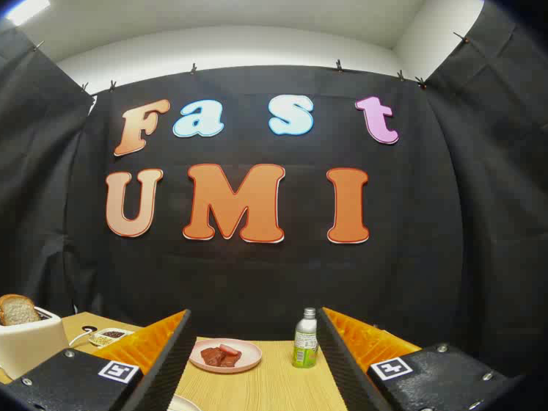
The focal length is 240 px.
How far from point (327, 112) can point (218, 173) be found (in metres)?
0.56

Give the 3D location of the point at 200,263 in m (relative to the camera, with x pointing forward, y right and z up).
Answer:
(0.798, -0.257, -0.232)

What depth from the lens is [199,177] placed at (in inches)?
34.70

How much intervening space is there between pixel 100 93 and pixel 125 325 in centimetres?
152.3

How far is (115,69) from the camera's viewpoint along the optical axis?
3.991 ft

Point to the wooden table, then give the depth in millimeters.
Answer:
[279,388], 360 millimeters

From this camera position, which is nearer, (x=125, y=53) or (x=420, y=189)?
(x=420, y=189)

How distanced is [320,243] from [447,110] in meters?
0.98

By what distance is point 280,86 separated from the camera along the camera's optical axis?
1030 millimetres

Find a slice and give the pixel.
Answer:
[17, 309]

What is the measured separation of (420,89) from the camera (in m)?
0.97

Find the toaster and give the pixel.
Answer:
(19, 348)

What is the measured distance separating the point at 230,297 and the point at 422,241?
738 mm

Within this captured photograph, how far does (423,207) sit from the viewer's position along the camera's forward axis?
0.81 meters

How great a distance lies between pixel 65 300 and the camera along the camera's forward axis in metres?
0.70

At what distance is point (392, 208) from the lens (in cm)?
82.7

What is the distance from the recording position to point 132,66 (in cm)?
121.5

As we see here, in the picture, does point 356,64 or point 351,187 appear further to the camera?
point 356,64

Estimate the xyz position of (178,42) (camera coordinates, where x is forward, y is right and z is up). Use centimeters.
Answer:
(128.0, -66.8, 139.6)

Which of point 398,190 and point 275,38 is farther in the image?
point 275,38

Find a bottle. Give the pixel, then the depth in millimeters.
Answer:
[306, 340], 463 millimeters
